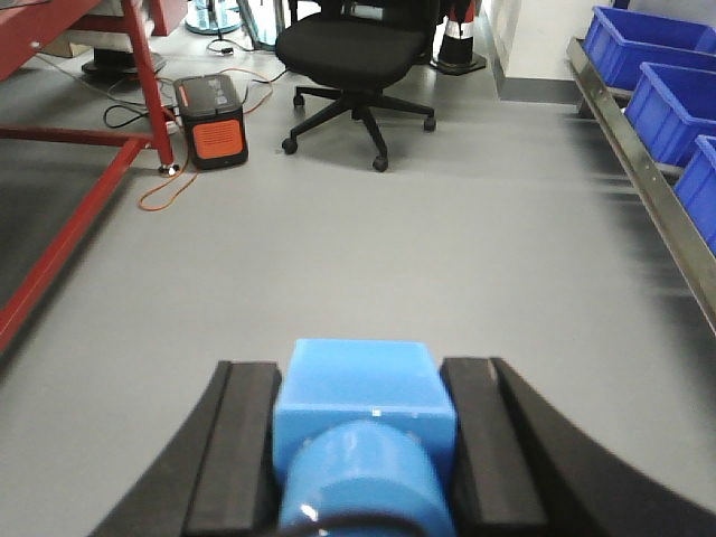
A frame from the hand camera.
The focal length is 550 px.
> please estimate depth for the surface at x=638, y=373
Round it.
1.45 m.
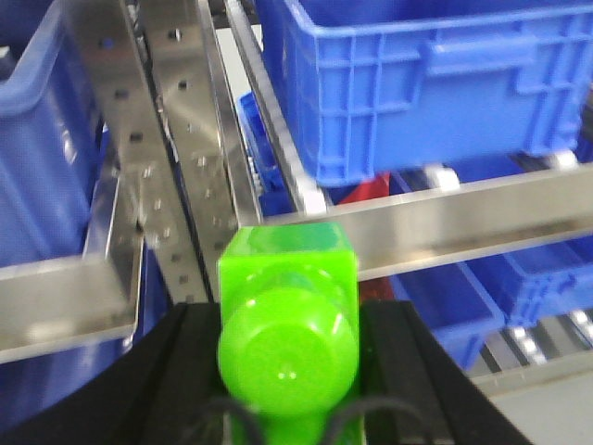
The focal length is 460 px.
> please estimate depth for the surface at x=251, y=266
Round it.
0.10 m.
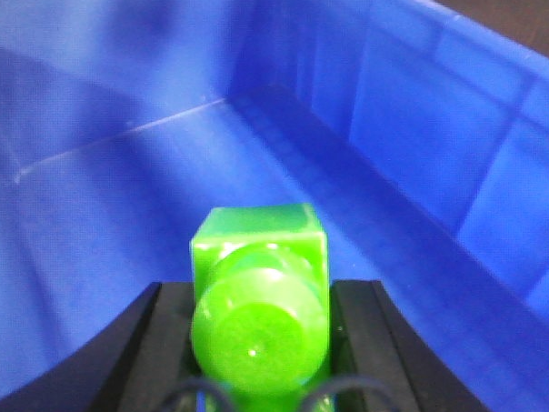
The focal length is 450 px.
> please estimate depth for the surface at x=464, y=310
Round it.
0.33 m.
